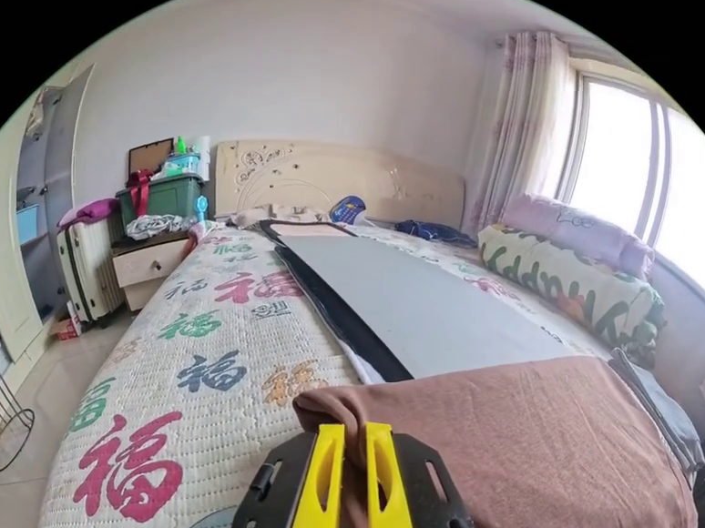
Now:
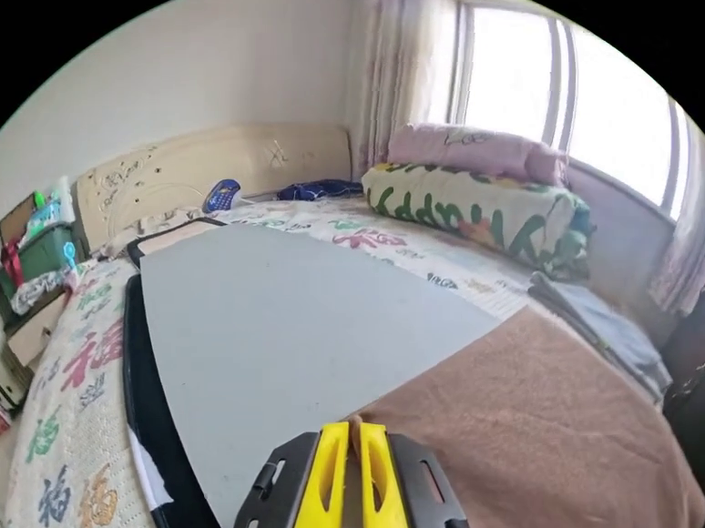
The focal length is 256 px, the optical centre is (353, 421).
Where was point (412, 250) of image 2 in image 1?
[525, 306]
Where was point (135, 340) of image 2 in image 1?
[314, 288]
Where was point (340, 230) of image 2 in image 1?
[465, 273]
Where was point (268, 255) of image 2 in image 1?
[417, 272]
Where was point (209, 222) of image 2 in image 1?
[338, 229]
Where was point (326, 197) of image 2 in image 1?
[439, 240]
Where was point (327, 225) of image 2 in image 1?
[452, 265]
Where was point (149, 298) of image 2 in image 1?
[314, 266]
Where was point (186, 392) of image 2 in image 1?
[394, 338]
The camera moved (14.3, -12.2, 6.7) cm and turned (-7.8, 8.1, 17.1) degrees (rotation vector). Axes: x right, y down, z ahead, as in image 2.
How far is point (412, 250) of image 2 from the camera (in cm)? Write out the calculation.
In image 1: (525, 306)
Lens distortion: too large to triangulate
Depth by eye ~ 53.9 cm
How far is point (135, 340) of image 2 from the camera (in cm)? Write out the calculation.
In image 1: (314, 288)
Lens distortion: too large to triangulate
Depth by eye ~ 29.6 cm
